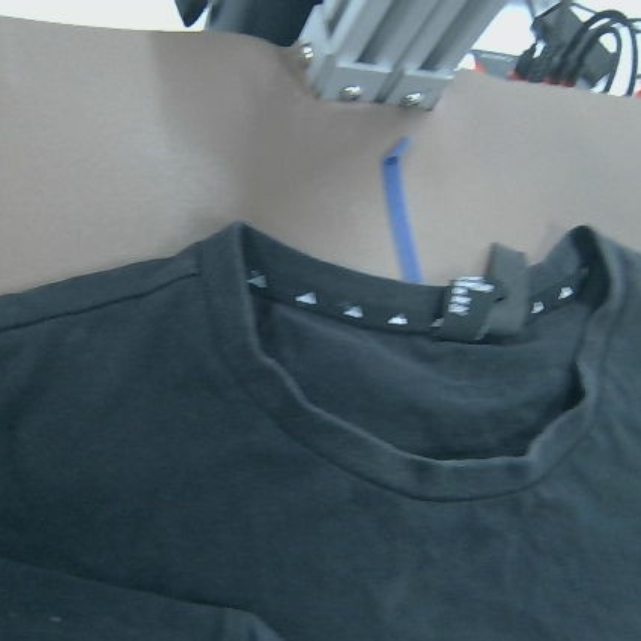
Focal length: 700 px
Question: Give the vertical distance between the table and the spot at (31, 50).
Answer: about 0.0 centimetres

